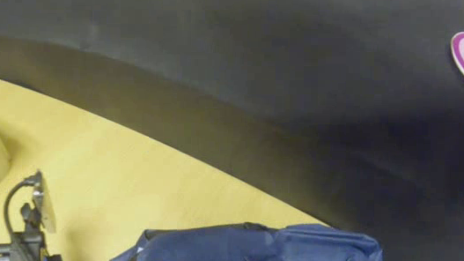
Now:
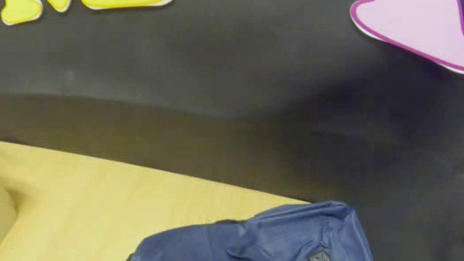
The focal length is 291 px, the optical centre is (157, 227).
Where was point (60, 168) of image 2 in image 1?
[67, 126]
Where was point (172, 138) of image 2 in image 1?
[193, 120]
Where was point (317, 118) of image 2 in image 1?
[362, 143]
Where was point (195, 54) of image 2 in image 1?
[243, 34]
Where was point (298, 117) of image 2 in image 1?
[342, 136]
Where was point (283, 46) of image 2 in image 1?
[353, 53]
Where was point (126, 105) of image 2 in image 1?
[151, 73]
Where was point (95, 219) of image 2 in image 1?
[89, 191]
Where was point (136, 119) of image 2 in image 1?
[158, 91]
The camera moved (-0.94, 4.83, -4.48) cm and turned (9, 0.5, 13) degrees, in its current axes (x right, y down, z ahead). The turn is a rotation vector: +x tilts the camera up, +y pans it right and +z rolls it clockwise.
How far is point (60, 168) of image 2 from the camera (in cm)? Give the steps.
Match in image 1: (67, 126)
Lens distortion: too large to triangulate
Depth: about 59.8 cm
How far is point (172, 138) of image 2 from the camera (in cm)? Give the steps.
Match in image 1: (193, 120)
Lens distortion: too large to triangulate
Depth: about 46.6 cm
